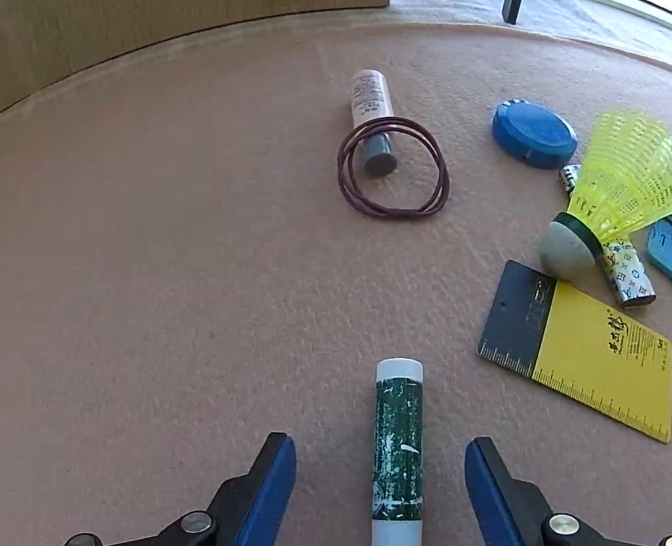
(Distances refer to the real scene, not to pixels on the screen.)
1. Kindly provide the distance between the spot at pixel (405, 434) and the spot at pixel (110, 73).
About 34.3 centimetres
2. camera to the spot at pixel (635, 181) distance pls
About 13.3 centimetres
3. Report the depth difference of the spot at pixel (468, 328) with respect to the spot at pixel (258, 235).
About -2.5 centimetres
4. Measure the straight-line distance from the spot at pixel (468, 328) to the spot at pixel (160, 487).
About 13.0 centimetres
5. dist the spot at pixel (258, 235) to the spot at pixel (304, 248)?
About 2.2 centimetres
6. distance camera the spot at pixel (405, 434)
About 11.7 centimetres
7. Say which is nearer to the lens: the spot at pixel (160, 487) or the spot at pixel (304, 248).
The spot at pixel (160, 487)
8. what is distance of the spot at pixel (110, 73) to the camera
About 27.5 centimetres
